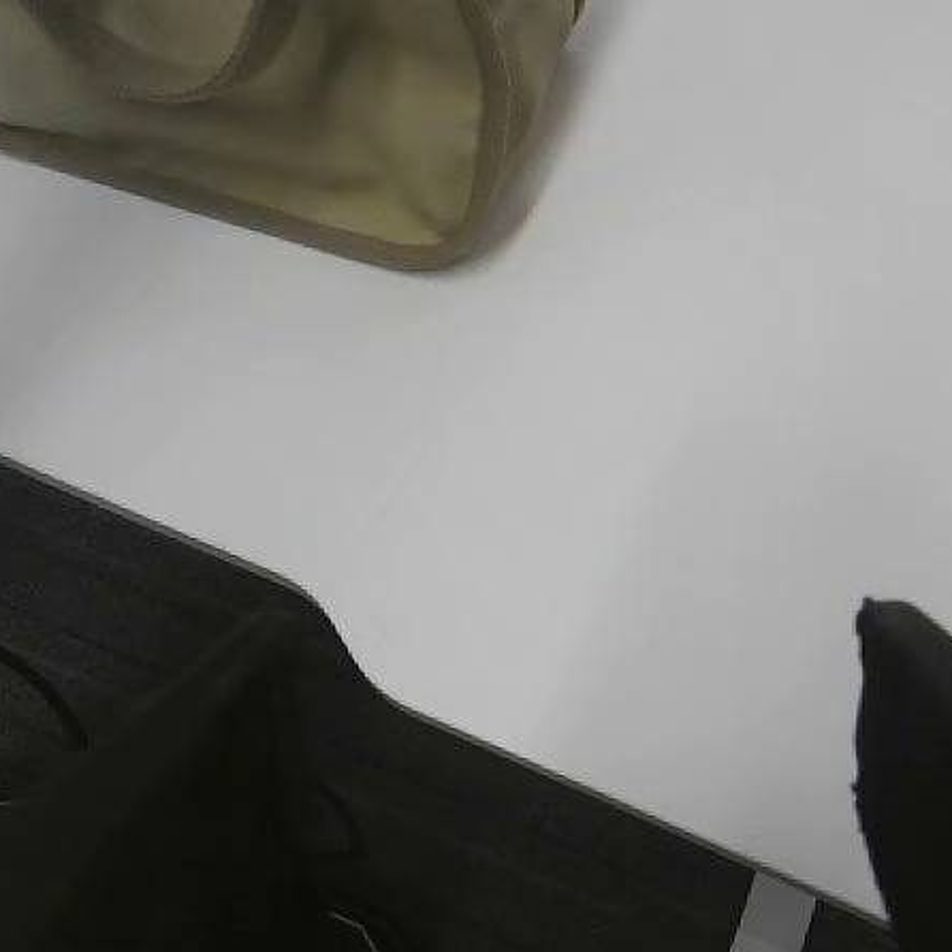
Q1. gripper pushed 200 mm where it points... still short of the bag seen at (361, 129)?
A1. yes

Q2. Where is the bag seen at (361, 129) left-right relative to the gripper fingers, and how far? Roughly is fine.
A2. left 8 cm

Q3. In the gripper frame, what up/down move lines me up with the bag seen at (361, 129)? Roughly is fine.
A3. up 3 cm

